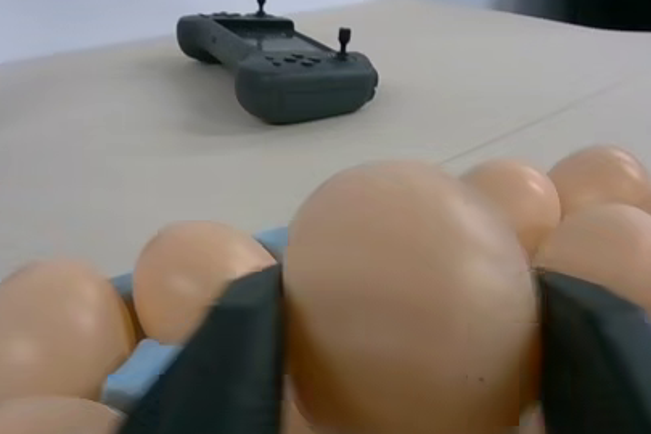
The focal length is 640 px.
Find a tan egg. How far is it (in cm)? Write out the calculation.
Position in the image: (409, 290)
Edge pixels: (288, 327), (537, 311)
Apparent size = √((537 - 288)² + (327 - 311)²) = 250 px
Physical size ≈ 3.6 cm
Distance = focal length × physical size / apparent size = 640 × 3.6 / 250 = 9.2 cm
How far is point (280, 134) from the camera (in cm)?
40.3
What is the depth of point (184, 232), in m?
0.173
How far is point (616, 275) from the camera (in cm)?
17.7
